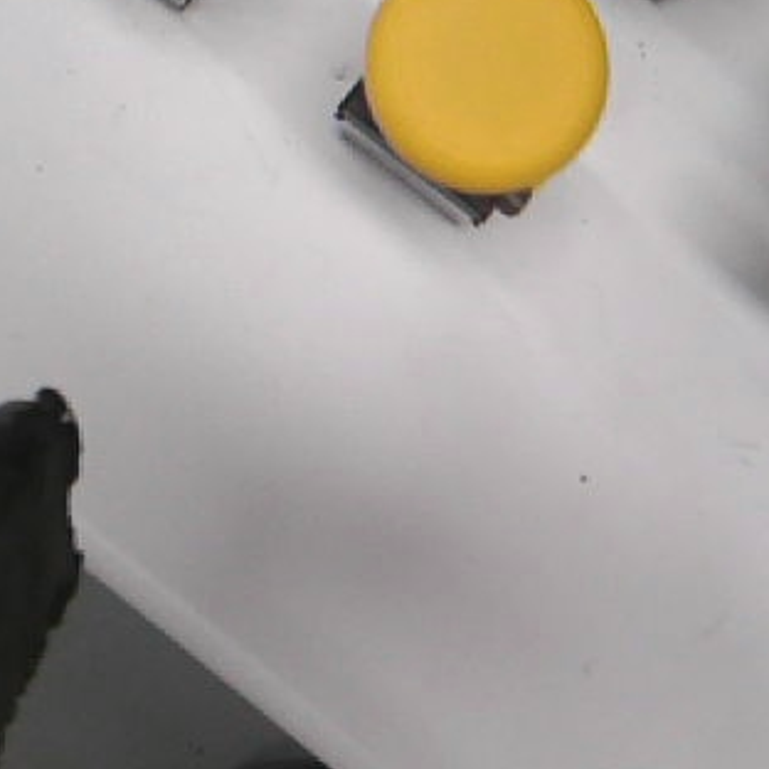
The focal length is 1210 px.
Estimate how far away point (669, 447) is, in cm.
26.4
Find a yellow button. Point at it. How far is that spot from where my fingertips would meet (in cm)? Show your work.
Where the fingertips would meet: pixel (498, 554), depth ≈ 11.6 cm
Yellow button: pixel (486, 75), depth ≈ 18.9 cm
Forward = object depth - fingertip depth = 18.9 - 11.6 = 7.3 cm
Right of the fingertips ≈ -0.2 cm
Down from the fingertips ≈ -5.4 cm
Total distance = sqrt(forward^2 + right^2 + down^2) = sqrt(7.3^2 + (-0.2)^2 + (-5.4)^2) = 9.1 cm
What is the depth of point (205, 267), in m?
0.251
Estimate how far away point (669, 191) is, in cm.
26.9
